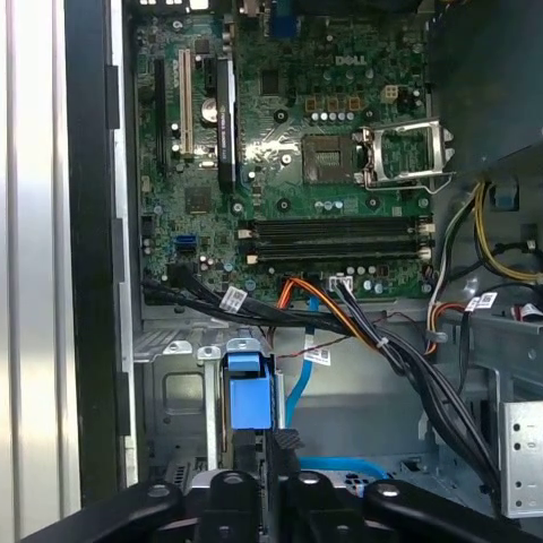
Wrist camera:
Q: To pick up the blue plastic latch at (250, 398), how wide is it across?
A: ~0.8 in
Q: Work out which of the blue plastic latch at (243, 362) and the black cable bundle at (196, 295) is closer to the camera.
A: The blue plastic latch
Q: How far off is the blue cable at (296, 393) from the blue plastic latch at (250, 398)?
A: ~3.9 in
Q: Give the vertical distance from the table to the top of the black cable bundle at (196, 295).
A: ~3.4 in
